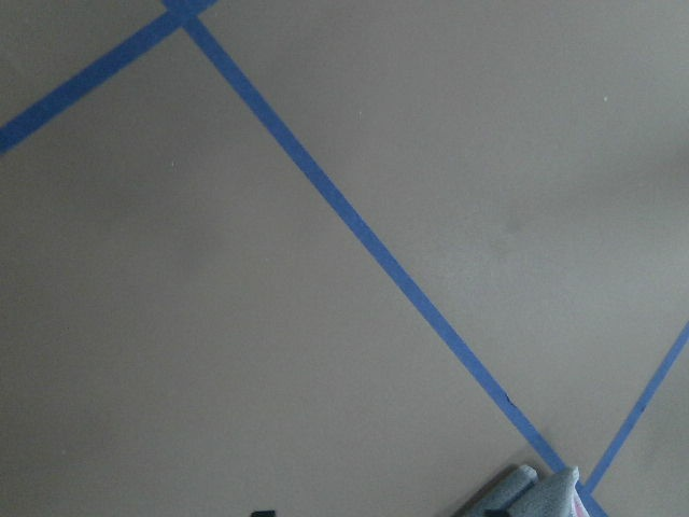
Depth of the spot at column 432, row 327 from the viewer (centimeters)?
roughly 31.5 cm
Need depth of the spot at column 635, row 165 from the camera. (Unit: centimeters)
roughly 37.9 cm
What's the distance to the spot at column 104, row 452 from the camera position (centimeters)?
roughly 24.9 cm
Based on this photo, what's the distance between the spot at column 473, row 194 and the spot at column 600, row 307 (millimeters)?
roughly 134 mm
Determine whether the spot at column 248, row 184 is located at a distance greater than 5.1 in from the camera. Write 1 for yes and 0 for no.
1
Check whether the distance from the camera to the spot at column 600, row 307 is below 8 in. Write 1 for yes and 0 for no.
0
